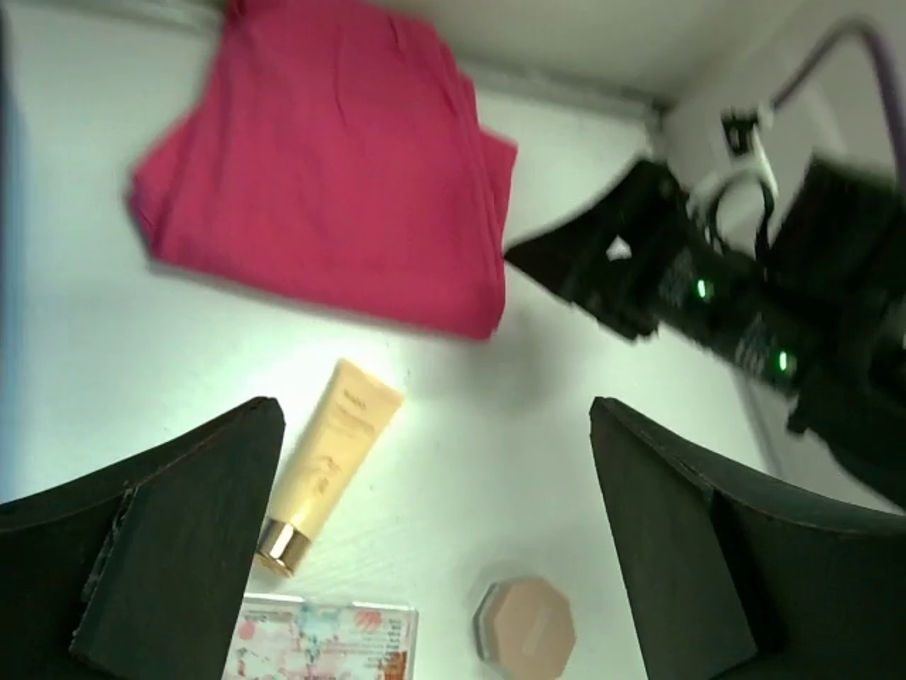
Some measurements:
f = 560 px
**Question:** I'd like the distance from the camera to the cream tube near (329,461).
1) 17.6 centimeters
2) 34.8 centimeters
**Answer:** 2

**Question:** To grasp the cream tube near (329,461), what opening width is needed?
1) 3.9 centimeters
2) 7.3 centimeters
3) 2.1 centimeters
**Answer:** 1

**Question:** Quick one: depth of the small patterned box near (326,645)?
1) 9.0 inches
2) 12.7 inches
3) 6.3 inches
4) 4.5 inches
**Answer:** 2

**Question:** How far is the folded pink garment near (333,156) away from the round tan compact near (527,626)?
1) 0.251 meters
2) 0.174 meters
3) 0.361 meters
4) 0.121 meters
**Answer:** 3

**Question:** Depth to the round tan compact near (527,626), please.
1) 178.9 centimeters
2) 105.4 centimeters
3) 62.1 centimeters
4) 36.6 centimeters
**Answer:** 4

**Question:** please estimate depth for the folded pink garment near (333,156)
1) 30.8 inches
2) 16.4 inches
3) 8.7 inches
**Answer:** 2

